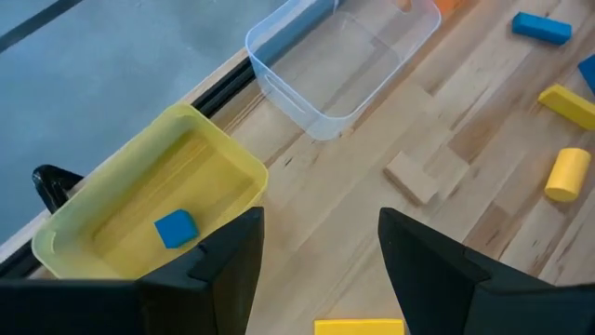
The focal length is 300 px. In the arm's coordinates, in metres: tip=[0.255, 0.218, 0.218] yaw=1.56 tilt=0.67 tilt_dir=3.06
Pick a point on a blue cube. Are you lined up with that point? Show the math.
Blue cube: at (177, 227)
Going straight down, the gripper lands at: (298, 253)
Error right in the image ≈ -0.123 m
Error up in the image ≈ 0.024 m
Image right, in the arm's axes = (cos(yaw), sin(yaw)) = (cos(1.56), sin(1.56)) = (0.011, 1.000)
Image up, in the arm's axes = (-sin(yaw), cos(yaw)) = (-1.000, 0.011)
Move = error right · image right + error up · image up = -0.123 · (0.011, 1.000) + 0.024 · (-1.000, 0.011) = (-0.025, -0.123) m
Goal = tip + move = (0.255, 0.218) + (-0.025, -0.123) = (0.230, 0.095) m
Distance to move = √((-0.025)² + (-0.123)²) = 0.126 m
Lined up (within 0.02 m)? 0.126 ≥ 0.02, so no
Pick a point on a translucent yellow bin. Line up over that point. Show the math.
Translucent yellow bin: at (182, 167)
Going straight down, the gripper lands at: (298, 253)
Error right in the image ≈ -0.134 m
Error up in the image ≈ 0.095 m
Image right, in the arm's axes = (cos(yaw), sin(yaw)) = (cos(1.56), sin(1.56)) = (0.011, 1.000)
Image up, in the arm's axes = (-sin(yaw), cos(yaw)) = (-1.000, 0.011)
Move = error right · image right + error up · image up = -0.134 · (0.011, 1.000) + 0.095 · (-1.000, 0.011) = (-0.096, -0.133) m
Goal = tip + move = (0.255, 0.218) + (-0.096, -0.133) = (0.159, 0.085) m
Distance to move = √((-0.096)² + (-0.133)²) = 0.164 m
Lined up to begin with (within 0.02 m)? 0.164 ≥ 0.02, so no
